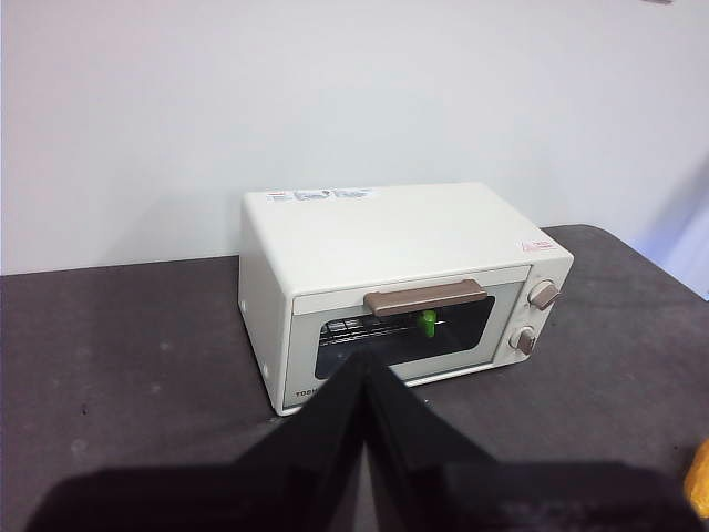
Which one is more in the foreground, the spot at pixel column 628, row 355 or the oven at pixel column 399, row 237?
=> The oven at pixel column 399, row 237.
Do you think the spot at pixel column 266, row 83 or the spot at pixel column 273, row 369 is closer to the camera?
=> The spot at pixel column 273, row 369.
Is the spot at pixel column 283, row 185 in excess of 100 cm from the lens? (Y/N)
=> N.
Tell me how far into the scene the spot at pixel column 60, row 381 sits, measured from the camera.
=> 60.0 cm.
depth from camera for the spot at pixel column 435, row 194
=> 70.2 cm.
